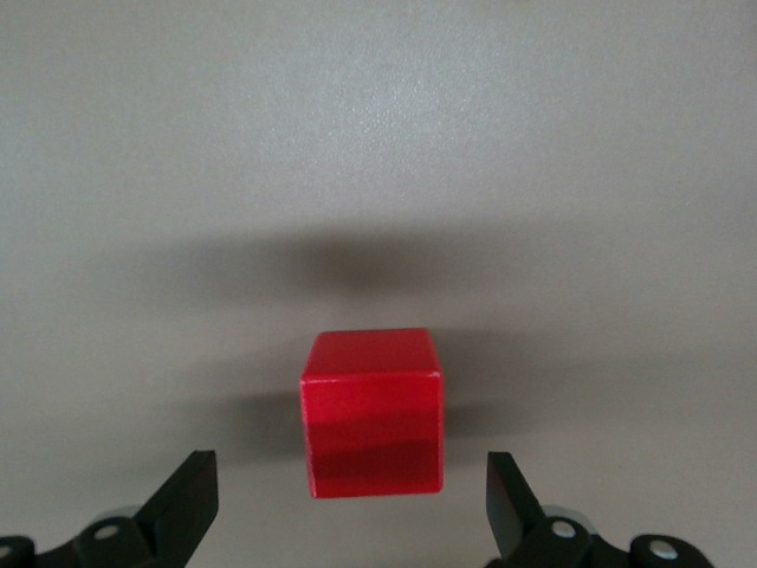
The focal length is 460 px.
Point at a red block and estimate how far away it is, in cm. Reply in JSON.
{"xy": [371, 391], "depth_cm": 15.7}
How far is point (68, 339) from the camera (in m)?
0.200
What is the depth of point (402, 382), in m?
0.156
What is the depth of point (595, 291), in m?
0.199
